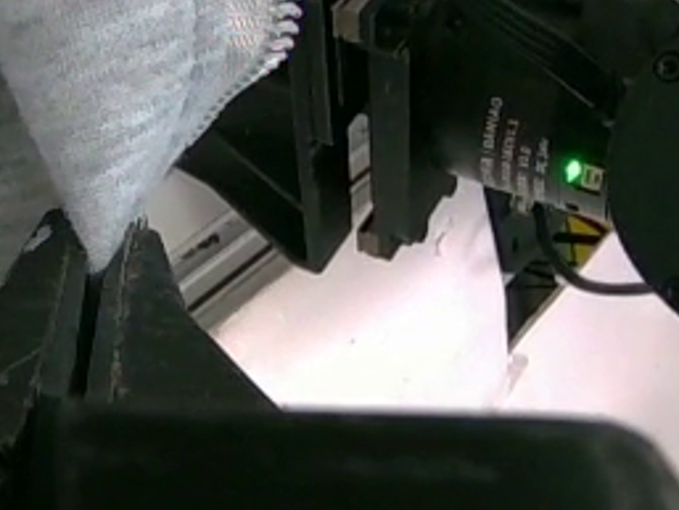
Find the distance between point column 46, row 236 and the camera. I need it in centimeters. -> 12.8
Which of these is closer to the viewer: point column 461, row 392 or point column 622, row 122? -> point column 622, row 122
Point column 93, row 114 further away than point column 519, row 183? -> no
Which is the closer of the two, point column 418, row 395 or point column 672, row 487? -> point column 672, row 487
